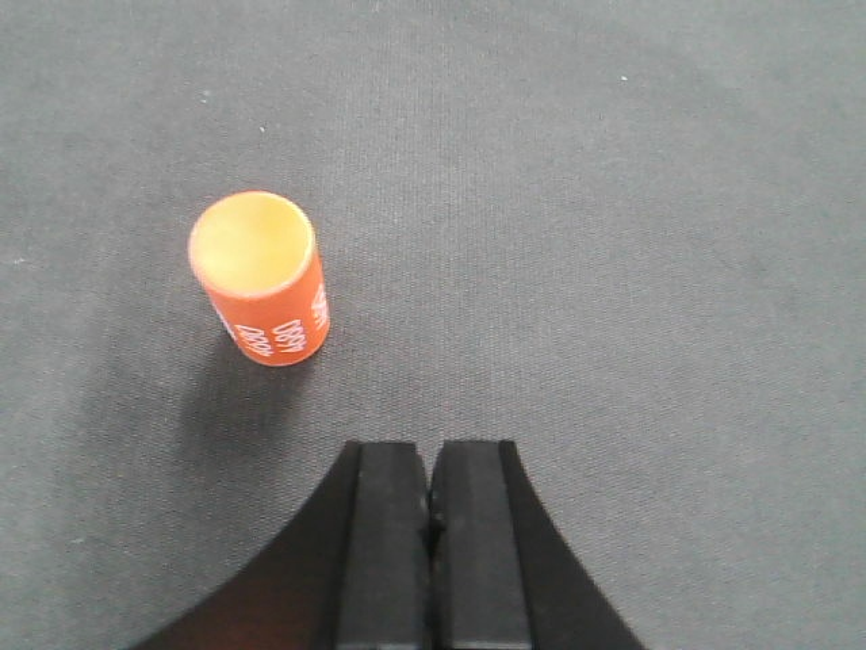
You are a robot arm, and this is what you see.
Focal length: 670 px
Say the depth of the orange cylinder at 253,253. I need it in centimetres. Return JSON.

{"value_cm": 24.8}

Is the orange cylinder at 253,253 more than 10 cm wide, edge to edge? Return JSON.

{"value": false}

